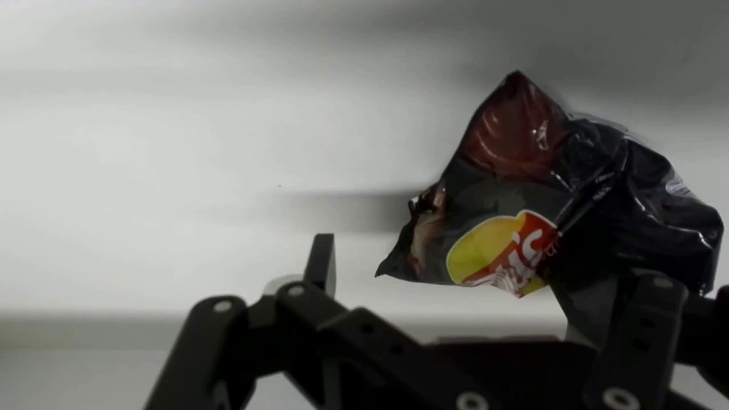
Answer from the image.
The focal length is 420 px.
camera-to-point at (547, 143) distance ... 14.3 cm
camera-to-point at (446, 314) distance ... 29.5 cm
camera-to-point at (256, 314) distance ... 11.4 cm
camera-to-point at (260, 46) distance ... 16.1 cm
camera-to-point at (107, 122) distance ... 19.4 cm
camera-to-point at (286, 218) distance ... 23.3 cm
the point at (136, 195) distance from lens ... 22.9 cm
